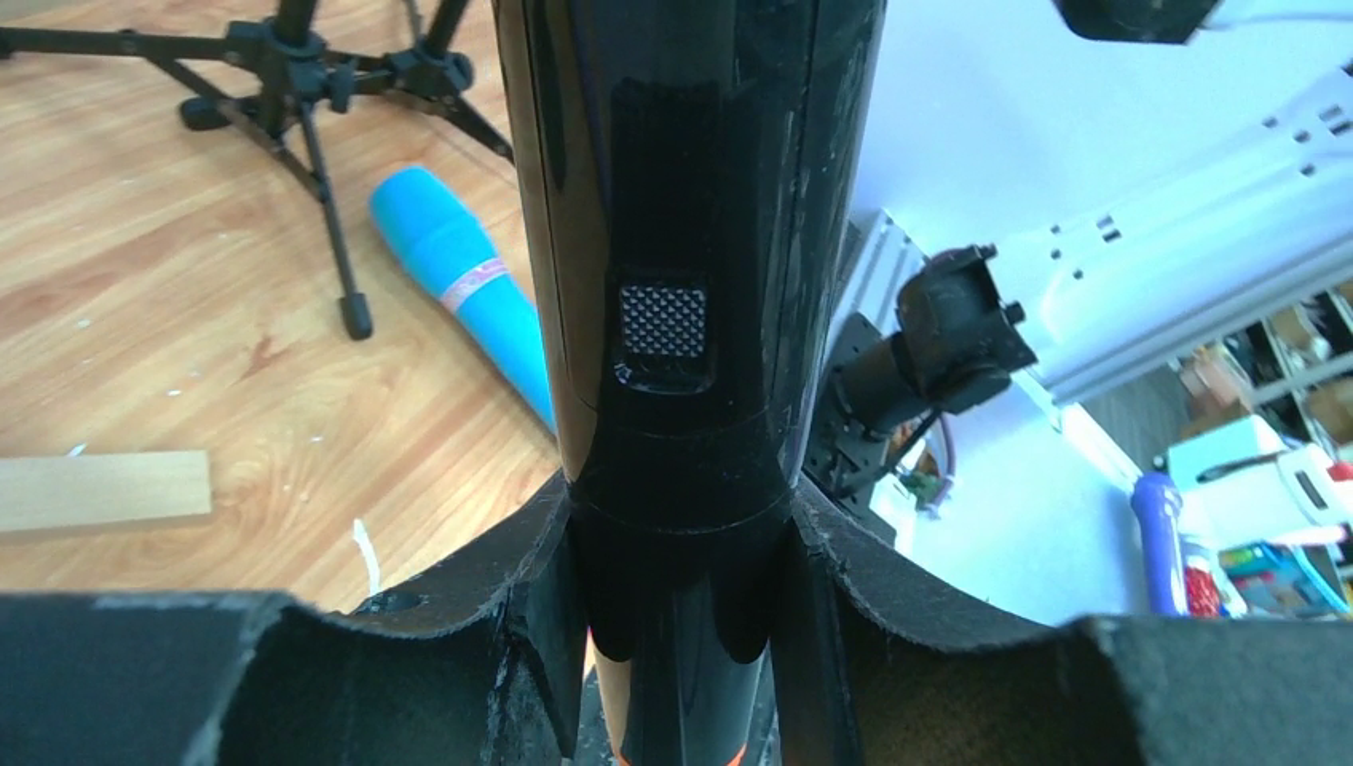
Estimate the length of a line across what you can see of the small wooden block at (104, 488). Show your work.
Real span ≈ 2.4 cm
Edge pixels: (103, 454), (105, 523)
Apparent span = √((105 − 103)² + (523 − 454)²) = 69 px
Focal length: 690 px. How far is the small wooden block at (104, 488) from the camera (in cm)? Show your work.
Depth = focal length × real span / apparent span = 690 × 2.4 / 69 = 24.0 cm
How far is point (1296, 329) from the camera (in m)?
4.206
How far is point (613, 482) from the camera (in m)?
0.091
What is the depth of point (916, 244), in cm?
77.8
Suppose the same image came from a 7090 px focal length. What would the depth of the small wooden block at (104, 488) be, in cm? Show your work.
Depth = focal length × real span / apparent span = 7090 × 2.4 / 69 = 246.6 cm
